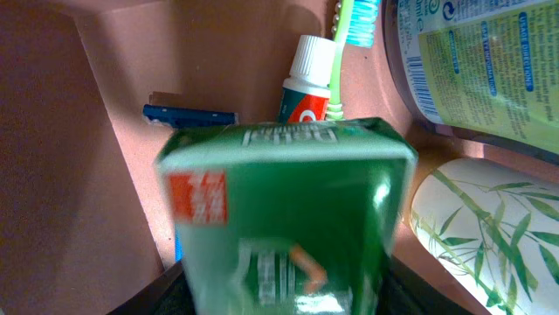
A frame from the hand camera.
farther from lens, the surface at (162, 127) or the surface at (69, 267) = The surface at (162, 127).
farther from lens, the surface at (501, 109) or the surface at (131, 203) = The surface at (131, 203).
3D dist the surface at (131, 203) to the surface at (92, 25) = 8.1 centimetres.
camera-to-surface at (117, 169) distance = 12.9 centimetres.
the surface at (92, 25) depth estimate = 12.2 centimetres.
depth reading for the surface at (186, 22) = 12.5 centimetres.
